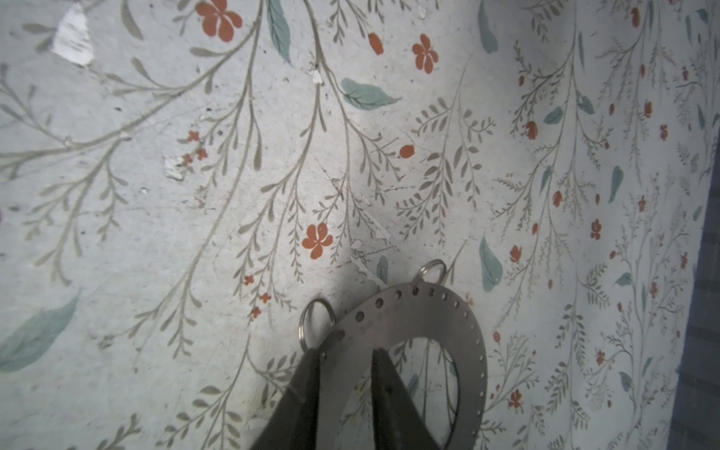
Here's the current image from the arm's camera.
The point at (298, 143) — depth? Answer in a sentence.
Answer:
The depth is 107mm.
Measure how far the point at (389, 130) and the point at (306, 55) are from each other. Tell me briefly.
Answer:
48mm or so.
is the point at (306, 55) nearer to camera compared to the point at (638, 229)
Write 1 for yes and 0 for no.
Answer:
1
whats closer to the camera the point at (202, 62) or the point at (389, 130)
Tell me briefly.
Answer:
Should be the point at (202, 62).
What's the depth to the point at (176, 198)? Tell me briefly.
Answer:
Roughly 91mm from the viewpoint.
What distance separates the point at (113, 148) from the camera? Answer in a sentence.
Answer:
The point at (113, 148) sits about 84mm away.
